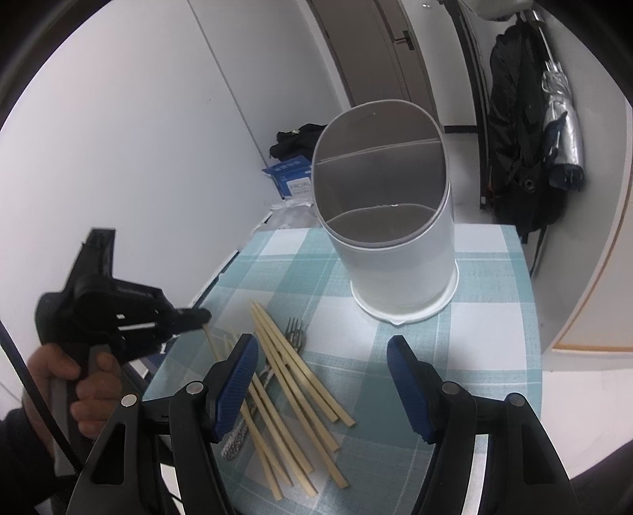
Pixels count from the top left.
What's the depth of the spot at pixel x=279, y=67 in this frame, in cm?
The range from the camera to the spot at pixel x=279, y=67 is 104.5 cm.
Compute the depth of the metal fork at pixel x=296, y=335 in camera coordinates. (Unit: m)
Measured from the camera, the metal fork at pixel x=296, y=335 is 0.202 m away.
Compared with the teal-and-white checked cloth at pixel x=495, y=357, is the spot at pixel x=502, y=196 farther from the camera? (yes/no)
yes
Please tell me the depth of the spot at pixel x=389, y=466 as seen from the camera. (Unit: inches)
The spot at pixel x=389, y=466 sits 4.2 in from the camera.
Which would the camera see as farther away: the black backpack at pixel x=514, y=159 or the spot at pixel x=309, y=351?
Between the spot at pixel x=309, y=351 and the black backpack at pixel x=514, y=159, the one that lies farther from the camera is the black backpack at pixel x=514, y=159.
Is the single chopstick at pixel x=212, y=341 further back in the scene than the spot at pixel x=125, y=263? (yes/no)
no
